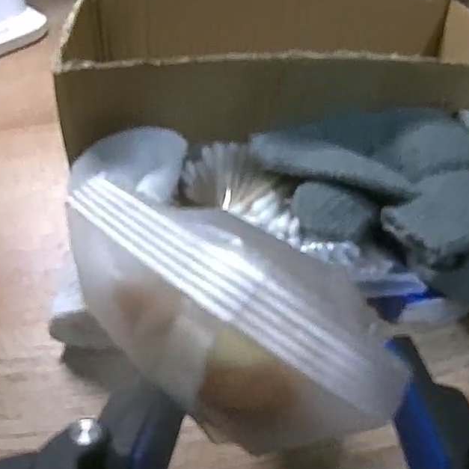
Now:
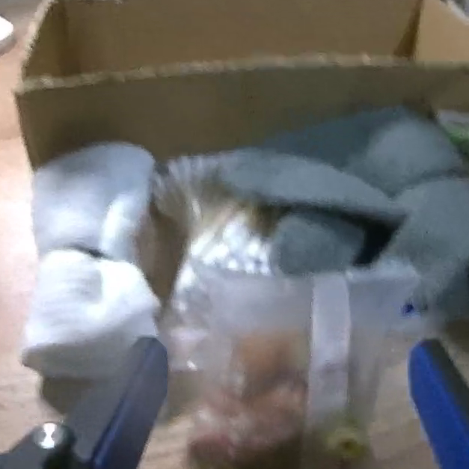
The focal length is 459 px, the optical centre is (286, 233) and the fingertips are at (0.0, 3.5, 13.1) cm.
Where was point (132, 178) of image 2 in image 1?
[165, 160]
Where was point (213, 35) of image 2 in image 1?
[245, 31]
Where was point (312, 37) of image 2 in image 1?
[342, 36]
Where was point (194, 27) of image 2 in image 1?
[226, 22]
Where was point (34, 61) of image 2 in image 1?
[72, 46]
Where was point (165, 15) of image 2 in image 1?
[200, 9]
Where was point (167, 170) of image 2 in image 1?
[200, 155]
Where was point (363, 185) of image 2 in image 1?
[385, 170]
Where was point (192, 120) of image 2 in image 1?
[225, 107]
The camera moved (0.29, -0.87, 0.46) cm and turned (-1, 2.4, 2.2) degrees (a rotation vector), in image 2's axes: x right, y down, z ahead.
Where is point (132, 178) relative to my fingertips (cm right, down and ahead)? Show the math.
Same point in image 1: (165, 160)
Lens distortion: small
Without the rotation = (165, 160) rotated by (1, -2.4, -2.2) degrees = (141, 156)
Parallax in y = 156 - 178 = -22 px
Pixels from centre = 156 - 233 = -77 px
Depth = (focal length * move down - pixels from centre * move ahead) / parallax = (459 * (-0.87) - (-77) * 0.46) / (-22) = (-399.33 - (-35.42)) / (-22) = -363.91 / (-22) = 16.5 cm
Right of the camera: about -5.8 cm
Down from the camera: about -2.1 cm
Offset = (right, down, depth) - fingertips = (-5.8, -2.1, 16.5) - (0.0, 3.5, 13.1) = (-5.8, -5.6, 3.4) cm
Between the fingers? no
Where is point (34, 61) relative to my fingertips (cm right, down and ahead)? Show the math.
Same point in image 1: (72, 46)
Lens distortion: too large to triangulate
Depth by eye: about 17.6 cm
Right of the camera: about -11.5 cm
Down from the camera: about -7.9 cm
Offset = (right, down, depth) - fingertips = (-11.5, -7.9, 17.6) - (0.0, 3.5, 13.1) = (-11.5, -11.4, 4.5) cm
Between the fingers? no
